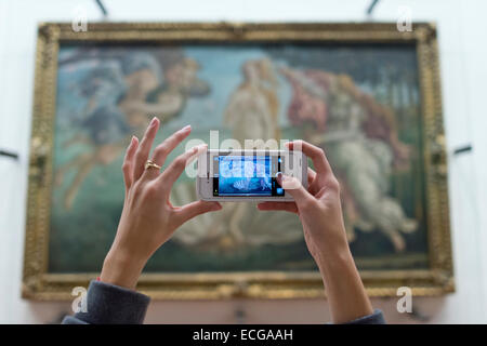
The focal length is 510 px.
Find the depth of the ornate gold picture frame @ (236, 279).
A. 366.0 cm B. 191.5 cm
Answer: A. 366.0 cm
